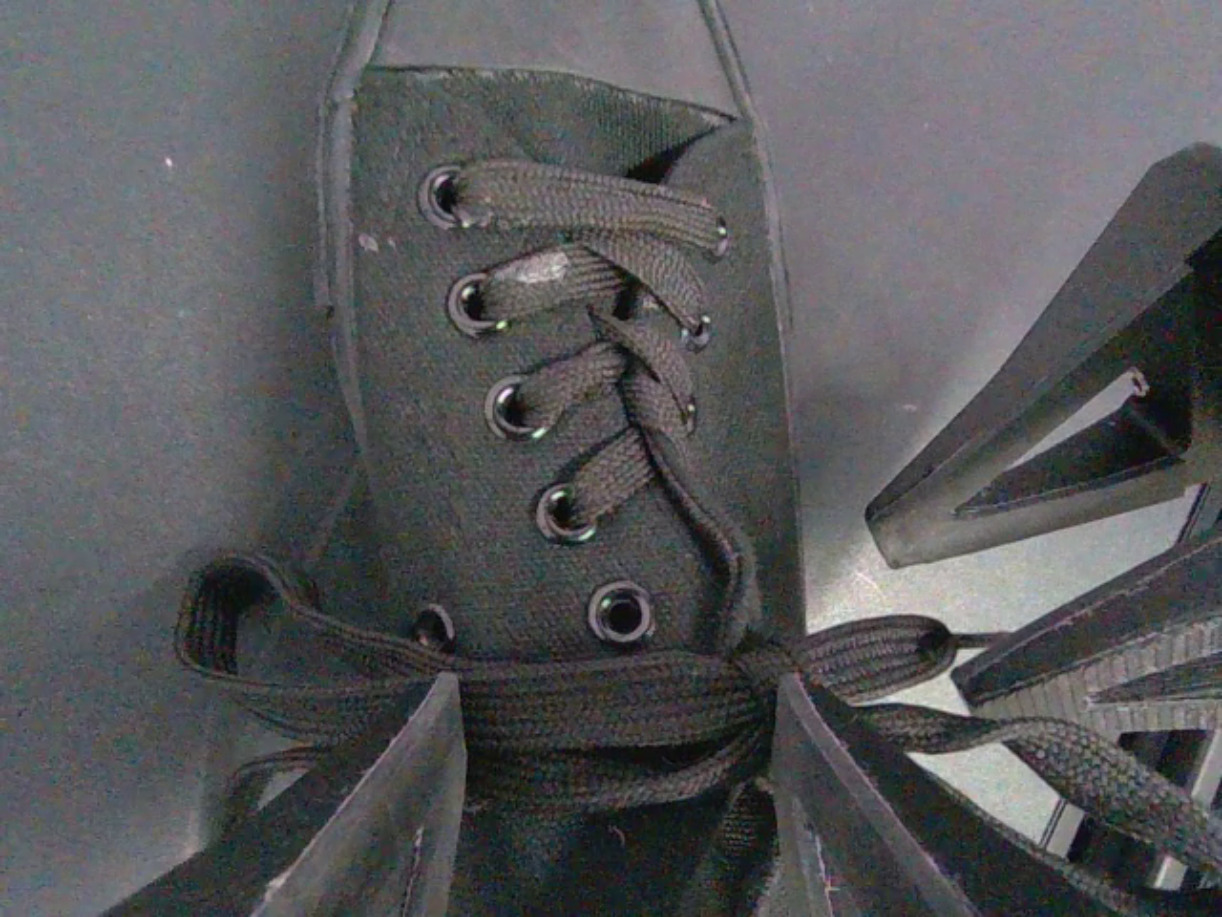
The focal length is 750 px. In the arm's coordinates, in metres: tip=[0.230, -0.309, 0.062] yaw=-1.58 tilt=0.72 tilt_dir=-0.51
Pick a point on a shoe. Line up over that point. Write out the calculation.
Shoe: pixel (554, 272)
Going straight down, the gripper lands at: (617, 723)
Offset right in the image ~ -0.008 m
Offset up in the image ~ 0.062 m
Image right, in the arm's axes = (cos(yaw), sin(yaw)) = (cos(-1.58), sin(-1.58)) = (-0.009, -1.000)
Image up, in the arm's axes = (-sin(yaw), cos(yaw)) = (1.000, -0.009)
Move = offset right * image right + offset up * image up = -0.008 * (-0.009, -1.000) + 0.062 * (1.000, -0.009) = (0.062, 0.007) m
Target = tip + move = (0.230, -0.309) + (0.062, 0.007) = (0.292, -0.302) m
Length of the move = sqrt(0.062**2 + 0.007**2) = 0.062 m
Lined up before moving (within 0.02 m)? 0.062 >= 0.02, so no
